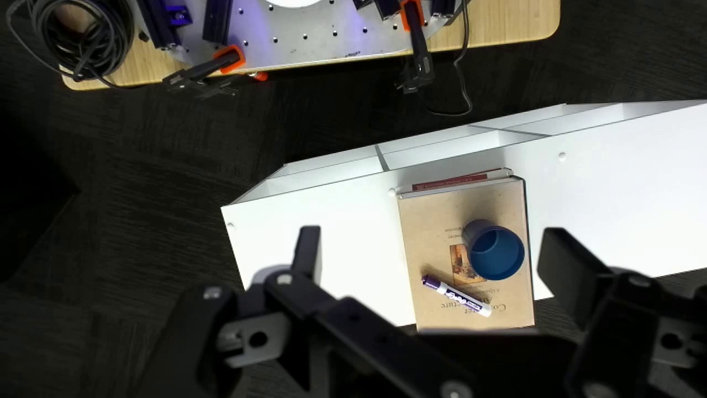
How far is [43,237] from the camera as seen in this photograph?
1396 mm

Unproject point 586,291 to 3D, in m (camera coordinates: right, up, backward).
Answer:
(0.074, -0.029, -0.130)

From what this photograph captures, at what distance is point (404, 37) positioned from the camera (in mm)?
539

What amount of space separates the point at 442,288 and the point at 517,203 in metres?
0.17

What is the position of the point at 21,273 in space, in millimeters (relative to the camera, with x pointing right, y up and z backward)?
(-1176, -256, -1429)

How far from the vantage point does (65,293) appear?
144.4cm

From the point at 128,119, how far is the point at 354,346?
1452 mm

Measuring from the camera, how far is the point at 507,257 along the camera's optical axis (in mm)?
582

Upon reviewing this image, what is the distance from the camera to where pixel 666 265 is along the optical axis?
74.5cm

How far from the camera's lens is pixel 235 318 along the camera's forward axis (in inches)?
4.21

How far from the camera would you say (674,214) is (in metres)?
0.72

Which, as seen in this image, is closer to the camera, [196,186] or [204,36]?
[204,36]

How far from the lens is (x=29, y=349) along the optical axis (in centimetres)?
150.1

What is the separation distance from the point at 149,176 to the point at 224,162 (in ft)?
0.85

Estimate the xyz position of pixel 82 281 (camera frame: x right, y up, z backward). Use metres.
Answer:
(-0.968, -0.286, -1.433)

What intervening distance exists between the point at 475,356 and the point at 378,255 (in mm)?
660

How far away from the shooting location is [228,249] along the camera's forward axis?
55.18 inches

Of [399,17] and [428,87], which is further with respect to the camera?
[428,87]

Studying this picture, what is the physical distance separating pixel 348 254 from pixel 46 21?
21.33 inches

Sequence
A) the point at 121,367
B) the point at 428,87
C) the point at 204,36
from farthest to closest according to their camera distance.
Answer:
the point at 121,367 > the point at 428,87 > the point at 204,36

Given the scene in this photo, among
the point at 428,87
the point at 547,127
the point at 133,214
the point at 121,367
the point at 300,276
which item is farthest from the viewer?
the point at 121,367

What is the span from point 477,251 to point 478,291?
0.231ft

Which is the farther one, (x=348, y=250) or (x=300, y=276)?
(x=348, y=250)
